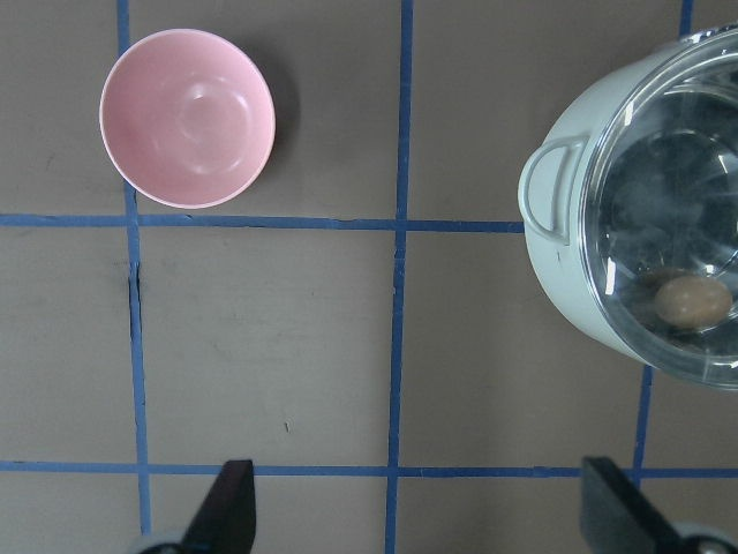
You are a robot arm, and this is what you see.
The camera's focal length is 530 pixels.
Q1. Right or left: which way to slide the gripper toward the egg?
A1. Pretty sure it's right.

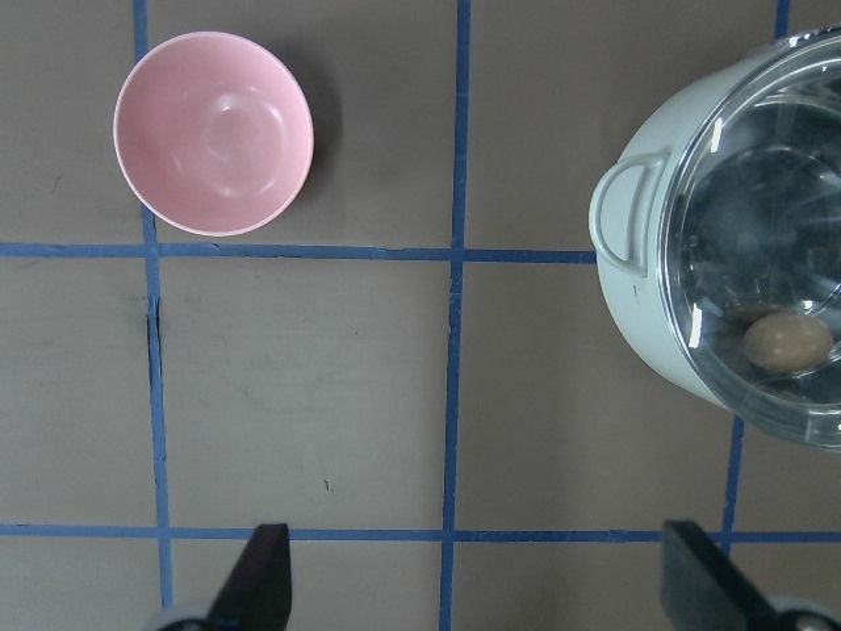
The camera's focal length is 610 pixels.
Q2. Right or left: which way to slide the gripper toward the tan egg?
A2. Pretty sure it's right.

